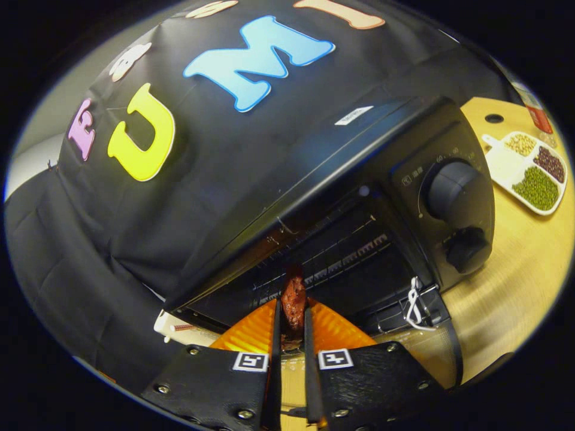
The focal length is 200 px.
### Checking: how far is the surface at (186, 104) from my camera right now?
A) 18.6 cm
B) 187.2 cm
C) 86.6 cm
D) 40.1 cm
D) 40.1 cm

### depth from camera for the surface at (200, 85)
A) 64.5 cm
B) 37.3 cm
B) 37.3 cm

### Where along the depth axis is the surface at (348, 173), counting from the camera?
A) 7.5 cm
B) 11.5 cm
A) 7.5 cm

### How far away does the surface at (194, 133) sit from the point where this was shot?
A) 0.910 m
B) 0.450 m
B) 0.450 m

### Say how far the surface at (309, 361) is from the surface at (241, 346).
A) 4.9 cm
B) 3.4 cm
B) 3.4 cm

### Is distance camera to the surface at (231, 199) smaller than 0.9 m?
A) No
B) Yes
B) Yes

